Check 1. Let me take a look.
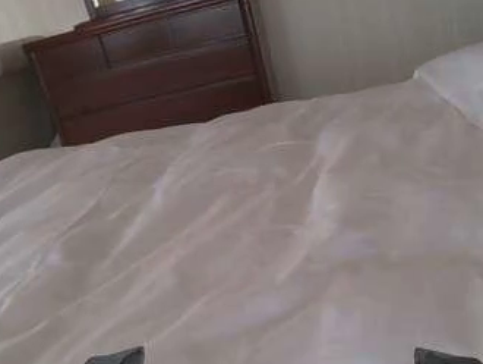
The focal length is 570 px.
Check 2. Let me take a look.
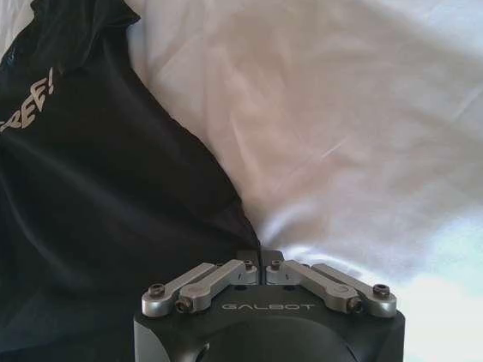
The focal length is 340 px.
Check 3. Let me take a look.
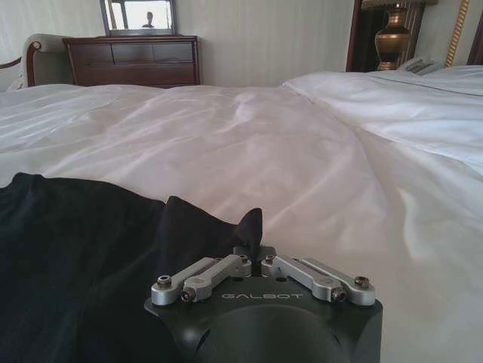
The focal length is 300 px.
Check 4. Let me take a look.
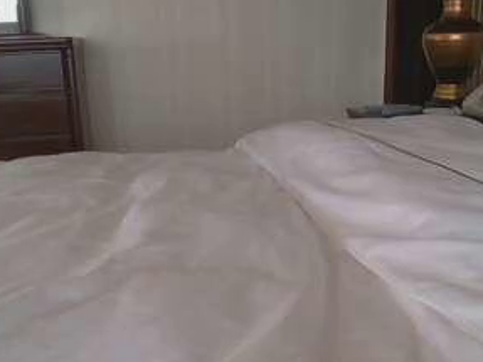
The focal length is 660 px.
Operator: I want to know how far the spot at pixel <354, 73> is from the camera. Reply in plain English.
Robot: Estimated at 140.7 in.
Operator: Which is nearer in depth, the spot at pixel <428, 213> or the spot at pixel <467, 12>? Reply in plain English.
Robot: The spot at pixel <428, 213> is in front.
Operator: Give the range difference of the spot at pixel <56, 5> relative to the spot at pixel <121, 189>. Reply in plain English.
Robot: By about 86.8 in.
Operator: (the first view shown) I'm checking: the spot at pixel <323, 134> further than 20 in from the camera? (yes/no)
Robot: Yes
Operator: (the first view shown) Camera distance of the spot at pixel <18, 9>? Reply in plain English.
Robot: Looks like 131.8 in.
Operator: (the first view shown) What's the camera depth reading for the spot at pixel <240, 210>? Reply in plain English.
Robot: Estimated at 31.0 in.
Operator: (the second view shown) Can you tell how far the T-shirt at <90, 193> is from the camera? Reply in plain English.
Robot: Approximately 13.8 in.
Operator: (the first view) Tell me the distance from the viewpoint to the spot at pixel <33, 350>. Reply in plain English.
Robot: The depth is 22.7 in.
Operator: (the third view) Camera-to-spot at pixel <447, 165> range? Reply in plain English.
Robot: Maybe 16.2 in.
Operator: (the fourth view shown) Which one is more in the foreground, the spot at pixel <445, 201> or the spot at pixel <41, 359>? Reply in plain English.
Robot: The spot at pixel <41, 359> is closest.
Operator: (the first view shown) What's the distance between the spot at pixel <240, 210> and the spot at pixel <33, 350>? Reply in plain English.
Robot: About 12.9 in, straight-line.
